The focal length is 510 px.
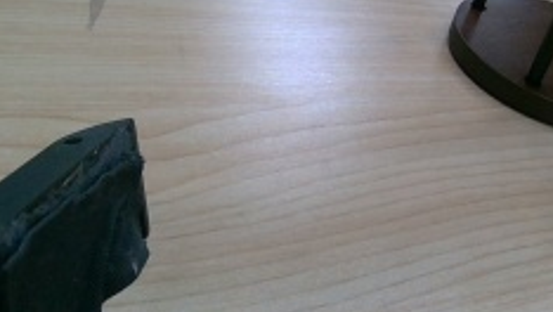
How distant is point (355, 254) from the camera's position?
15.0 centimetres

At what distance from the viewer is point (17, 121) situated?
0.175 metres

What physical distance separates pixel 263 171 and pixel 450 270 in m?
0.066

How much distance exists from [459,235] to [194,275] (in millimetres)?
81

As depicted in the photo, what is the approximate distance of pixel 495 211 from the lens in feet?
0.548

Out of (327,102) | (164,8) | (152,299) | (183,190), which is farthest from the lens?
(164,8)

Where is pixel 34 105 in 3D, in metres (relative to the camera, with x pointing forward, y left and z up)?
(0.182, 0.080, 0.017)

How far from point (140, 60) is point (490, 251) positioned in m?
0.147

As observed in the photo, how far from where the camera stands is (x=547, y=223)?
166mm

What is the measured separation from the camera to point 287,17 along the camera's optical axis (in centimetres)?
24.5

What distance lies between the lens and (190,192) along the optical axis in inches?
6.34

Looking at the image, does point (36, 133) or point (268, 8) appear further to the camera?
point (268, 8)

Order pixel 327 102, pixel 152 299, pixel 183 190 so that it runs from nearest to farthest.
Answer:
pixel 152 299 → pixel 183 190 → pixel 327 102

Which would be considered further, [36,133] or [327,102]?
[327,102]

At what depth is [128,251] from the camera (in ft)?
0.278

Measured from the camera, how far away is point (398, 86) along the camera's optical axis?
214mm

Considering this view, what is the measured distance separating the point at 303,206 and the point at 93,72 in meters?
0.096

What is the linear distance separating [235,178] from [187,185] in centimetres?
1.5

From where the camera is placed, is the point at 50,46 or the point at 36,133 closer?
the point at 36,133

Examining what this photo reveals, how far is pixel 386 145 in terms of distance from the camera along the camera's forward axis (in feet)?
0.609

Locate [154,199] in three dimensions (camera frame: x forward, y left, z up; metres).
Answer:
(0.158, 0.035, -0.013)

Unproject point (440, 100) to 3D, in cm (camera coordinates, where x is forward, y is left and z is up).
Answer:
(21.0, -7.0, 2.4)

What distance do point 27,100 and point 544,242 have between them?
17.9 cm
